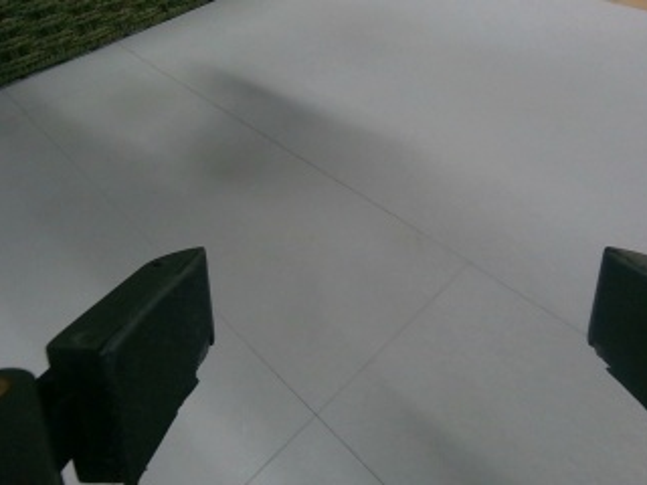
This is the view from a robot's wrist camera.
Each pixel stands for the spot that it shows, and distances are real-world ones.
The spot at pixel (510, 451) and the spot at pixel (9, 184) sit about 29.7 centimeters from each other.
The estimated distance from the spot at pixel (453, 190) to the spot at pixel (429, 25) is 19.3 centimeters.
The spot at pixel (9, 184) lies at roughly 27.1 centimeters from the camera.
The spot at pixel (235, 302) lies at a distance from the spot at pixel (55, 447) of about 13.1 centimeters.
The range from the camera to the spot at pixel (324, 302) is 19.2 centimeters.
The depth of the spot at pixel (235, 302) is 19.8 centimeters.
